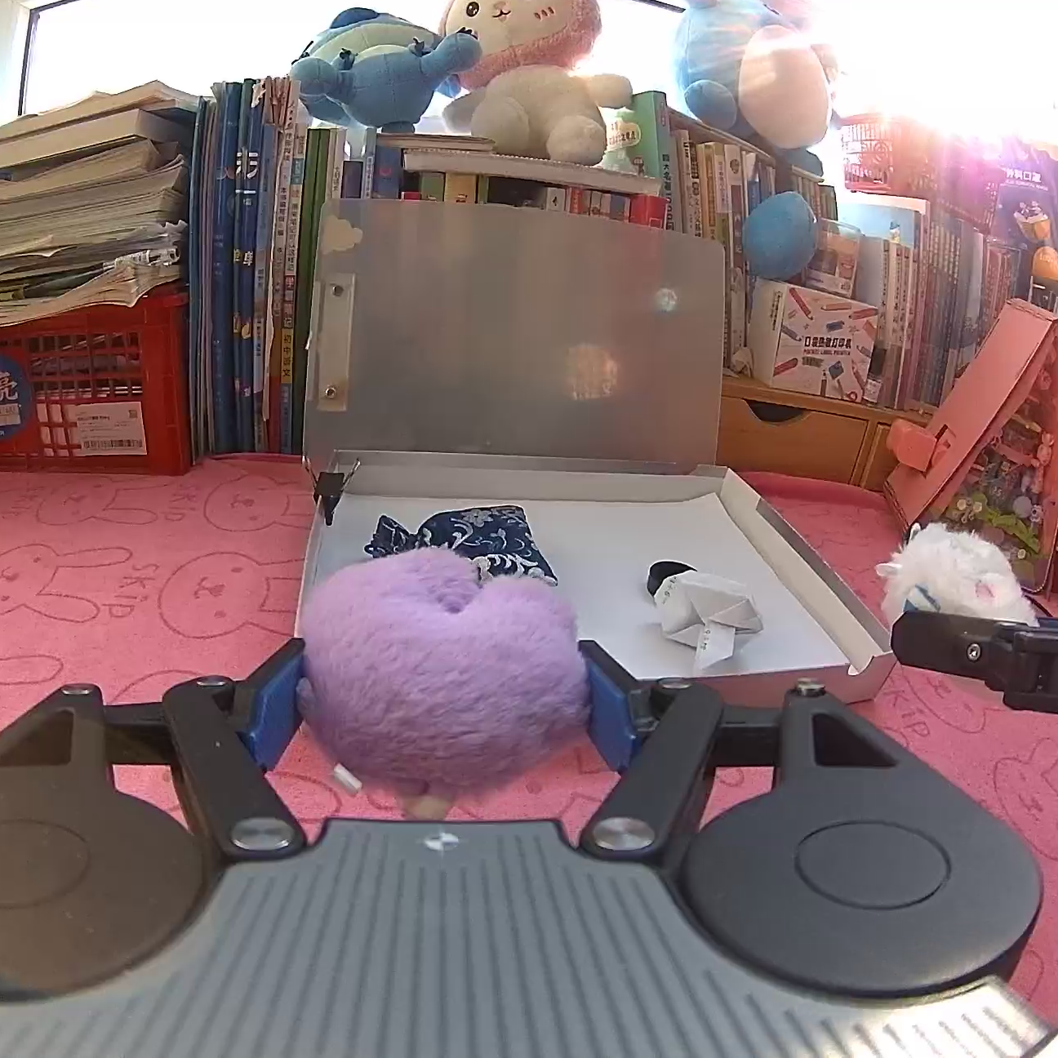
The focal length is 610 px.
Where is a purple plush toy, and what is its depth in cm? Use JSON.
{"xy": [442, 683], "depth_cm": 11.8}
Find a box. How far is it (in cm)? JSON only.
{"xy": [810, 341], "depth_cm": 46.3}
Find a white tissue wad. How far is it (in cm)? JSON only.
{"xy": [705, 614], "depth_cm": 27.7}
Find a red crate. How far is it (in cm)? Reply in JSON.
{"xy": [111, 359], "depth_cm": 39.6}
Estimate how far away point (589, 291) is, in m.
0.431
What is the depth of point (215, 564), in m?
0.334
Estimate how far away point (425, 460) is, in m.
0.415
